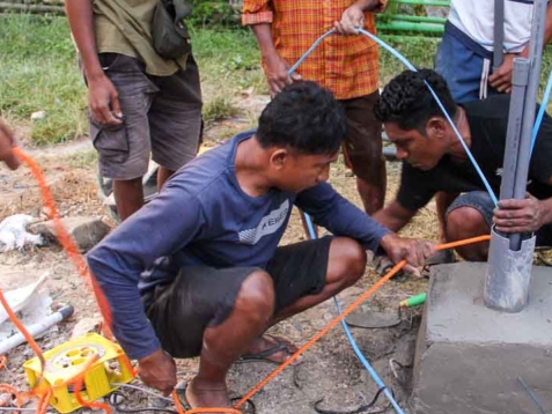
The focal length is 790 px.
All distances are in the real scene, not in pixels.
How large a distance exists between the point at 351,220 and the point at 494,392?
2.52ft

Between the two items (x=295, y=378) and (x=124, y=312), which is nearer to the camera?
(x=124, y=312)

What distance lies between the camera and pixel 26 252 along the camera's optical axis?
397cm

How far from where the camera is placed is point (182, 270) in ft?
8.64

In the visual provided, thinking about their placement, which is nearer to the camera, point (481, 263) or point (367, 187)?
point (481, 263)

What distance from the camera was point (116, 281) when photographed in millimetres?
2354

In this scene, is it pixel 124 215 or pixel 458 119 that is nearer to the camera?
pixel 458 119

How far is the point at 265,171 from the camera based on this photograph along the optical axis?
252 cm

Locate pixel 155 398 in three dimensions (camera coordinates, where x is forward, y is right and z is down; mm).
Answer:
(2866, -434, 691)

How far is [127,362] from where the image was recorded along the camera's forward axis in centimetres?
287

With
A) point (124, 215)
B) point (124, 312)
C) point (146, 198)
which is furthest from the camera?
point (146, 198)

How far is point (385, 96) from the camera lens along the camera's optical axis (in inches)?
114

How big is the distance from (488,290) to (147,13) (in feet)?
5.78

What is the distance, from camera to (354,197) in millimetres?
4551

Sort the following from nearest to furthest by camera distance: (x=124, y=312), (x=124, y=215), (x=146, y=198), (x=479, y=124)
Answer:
(x=124, y=312), (x=479, y=124), (x=124, y=215), (x=146, y=198)

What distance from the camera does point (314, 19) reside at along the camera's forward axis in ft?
11.7

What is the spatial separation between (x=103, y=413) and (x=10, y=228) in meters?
1.60

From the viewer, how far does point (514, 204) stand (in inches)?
98.7

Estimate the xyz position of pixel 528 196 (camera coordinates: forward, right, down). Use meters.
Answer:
(2.74, 0.86, -0.04)

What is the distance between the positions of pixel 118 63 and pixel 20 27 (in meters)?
5.01

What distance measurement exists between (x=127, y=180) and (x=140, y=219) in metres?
1.10

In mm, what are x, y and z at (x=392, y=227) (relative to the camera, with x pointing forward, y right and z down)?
(3299, 484, 84)

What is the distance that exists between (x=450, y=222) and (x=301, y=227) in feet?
3.81
